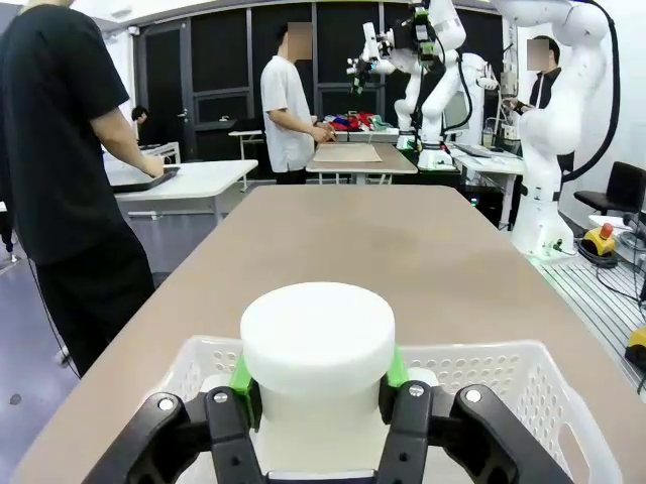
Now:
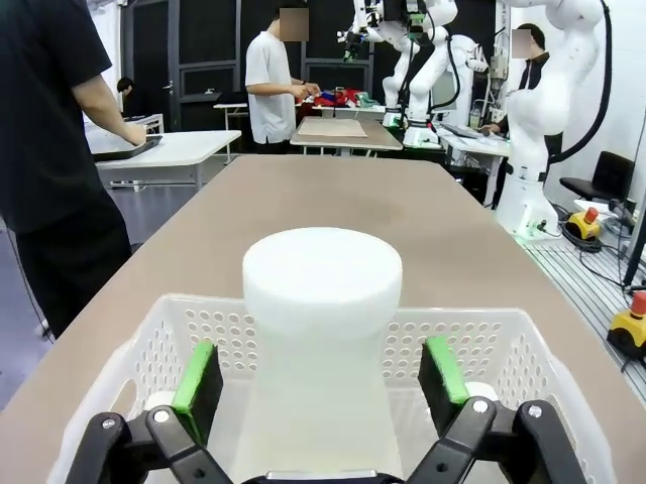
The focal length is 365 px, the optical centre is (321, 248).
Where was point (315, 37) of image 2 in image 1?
[325, 60]
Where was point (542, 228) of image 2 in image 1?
[558, 247]
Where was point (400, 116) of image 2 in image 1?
[413, 138]
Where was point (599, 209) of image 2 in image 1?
[613, 223]
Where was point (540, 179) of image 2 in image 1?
[554, 199]
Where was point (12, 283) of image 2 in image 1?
[31, 311]
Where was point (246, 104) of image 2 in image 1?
[261, 131]
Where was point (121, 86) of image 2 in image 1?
[136, 114]
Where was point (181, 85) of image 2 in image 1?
[195, 113]
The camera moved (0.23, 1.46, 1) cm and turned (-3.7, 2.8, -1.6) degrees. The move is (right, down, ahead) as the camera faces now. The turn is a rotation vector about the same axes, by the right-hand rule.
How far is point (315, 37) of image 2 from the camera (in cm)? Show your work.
Match in image 1: (325, 60)
Lens distortion: too large to triangulate
Depth by eye ≈ 429.6 cm
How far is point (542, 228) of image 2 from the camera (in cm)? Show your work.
Match in image 1: (558, 247)
Lens distortion: too large to triangulate
Depth by eye ≈ 84.9 cm
